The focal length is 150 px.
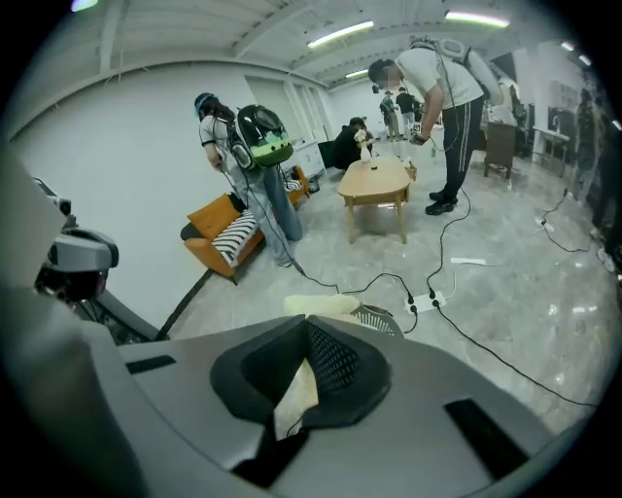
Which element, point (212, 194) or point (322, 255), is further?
point (212, 194)

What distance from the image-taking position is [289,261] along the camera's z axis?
1.299 m

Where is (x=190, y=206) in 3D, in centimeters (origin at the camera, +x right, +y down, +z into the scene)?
(-139.4, -44.7, 143.5)

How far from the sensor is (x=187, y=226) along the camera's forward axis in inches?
53.83

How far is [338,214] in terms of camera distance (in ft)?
5.362

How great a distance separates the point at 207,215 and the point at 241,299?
3.241 ft

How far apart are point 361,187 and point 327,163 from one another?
278.0 centimetres

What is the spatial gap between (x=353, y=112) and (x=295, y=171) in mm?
4597

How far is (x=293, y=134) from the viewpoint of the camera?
9.911 ft

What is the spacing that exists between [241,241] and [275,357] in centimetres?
137.7

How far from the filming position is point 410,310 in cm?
64.2

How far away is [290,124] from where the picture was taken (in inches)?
114.53

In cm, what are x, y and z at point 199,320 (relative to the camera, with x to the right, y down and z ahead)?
(-106.9, 74.8, 116.2)

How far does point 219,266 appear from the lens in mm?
1239

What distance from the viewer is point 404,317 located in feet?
2.092

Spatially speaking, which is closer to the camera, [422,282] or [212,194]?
[422,282]

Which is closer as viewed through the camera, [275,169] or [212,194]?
[275,169]

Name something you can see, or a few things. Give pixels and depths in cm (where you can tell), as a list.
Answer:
- cloth (297, 395)
- basket (386, 319): 46.6 cm
